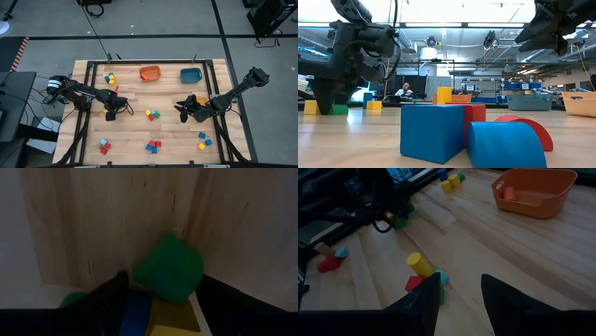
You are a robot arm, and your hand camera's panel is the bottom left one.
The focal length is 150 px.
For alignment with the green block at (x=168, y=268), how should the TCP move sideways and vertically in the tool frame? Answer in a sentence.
Move the gripper 0.0 in to the right and 0.8 in up.
